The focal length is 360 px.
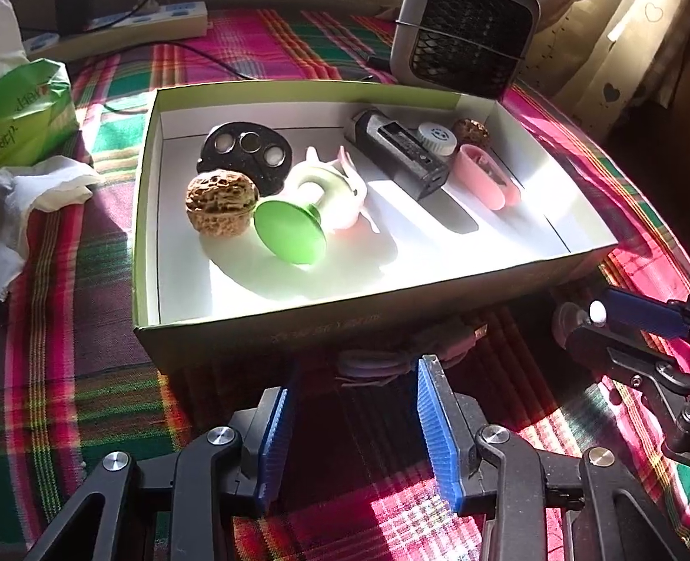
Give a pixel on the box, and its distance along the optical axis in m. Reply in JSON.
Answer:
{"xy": [356, 326], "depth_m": 0.127}

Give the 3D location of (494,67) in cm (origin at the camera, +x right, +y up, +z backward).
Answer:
(12.8, 18.4, -25.5)

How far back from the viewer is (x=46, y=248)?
0.13m

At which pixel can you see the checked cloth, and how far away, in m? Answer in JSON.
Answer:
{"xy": [61, 402], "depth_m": 0.100}

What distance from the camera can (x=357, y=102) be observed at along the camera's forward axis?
210mm

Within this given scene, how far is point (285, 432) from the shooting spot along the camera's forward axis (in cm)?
9.4

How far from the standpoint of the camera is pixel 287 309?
10.2 centimetres

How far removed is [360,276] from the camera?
15.9 cm

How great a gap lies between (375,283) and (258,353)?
0.06 metres

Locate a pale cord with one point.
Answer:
(397, 357)

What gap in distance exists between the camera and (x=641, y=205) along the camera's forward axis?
299 mm

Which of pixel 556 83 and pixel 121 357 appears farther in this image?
pixel 556 83

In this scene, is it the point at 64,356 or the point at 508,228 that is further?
the point at 508,228

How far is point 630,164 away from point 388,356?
1041mm

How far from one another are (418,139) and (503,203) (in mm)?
63

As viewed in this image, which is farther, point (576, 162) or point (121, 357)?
point (576, 162)

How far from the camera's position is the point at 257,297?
0.465 ft

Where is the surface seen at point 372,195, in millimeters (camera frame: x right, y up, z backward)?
(15, 45, -190)

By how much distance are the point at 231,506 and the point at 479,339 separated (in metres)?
0.12

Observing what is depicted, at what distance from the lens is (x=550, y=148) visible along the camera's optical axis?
0.30 metres
